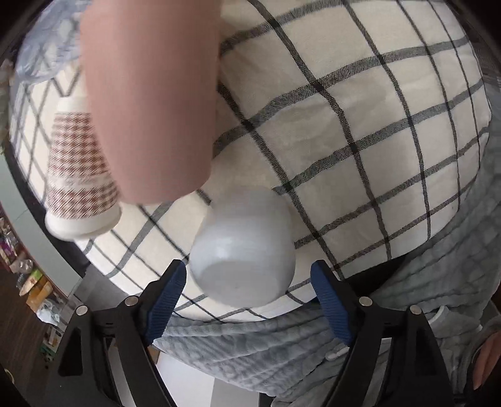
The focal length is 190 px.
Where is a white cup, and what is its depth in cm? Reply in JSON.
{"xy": [242, 256], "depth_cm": 9.0}
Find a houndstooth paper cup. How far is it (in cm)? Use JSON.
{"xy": [86, 205], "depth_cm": 9.3}
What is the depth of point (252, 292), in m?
0.100
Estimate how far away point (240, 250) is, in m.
0.090
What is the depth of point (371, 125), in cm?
10.4
